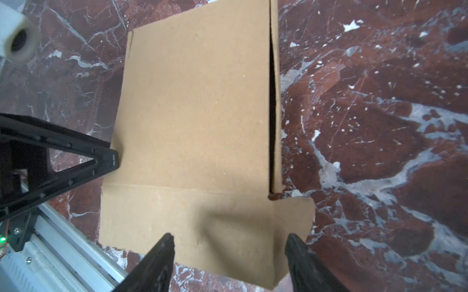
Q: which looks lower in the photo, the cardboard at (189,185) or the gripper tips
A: The gripper tips are lower in the photo.
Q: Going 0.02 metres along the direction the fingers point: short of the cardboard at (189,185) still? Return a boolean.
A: True
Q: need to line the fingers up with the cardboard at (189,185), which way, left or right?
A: The cardboard at (189,185) lies to the gripper's left.
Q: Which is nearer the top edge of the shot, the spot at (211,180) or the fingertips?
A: The spot at (211,180) is nearer the top of the shot than the fingertips.
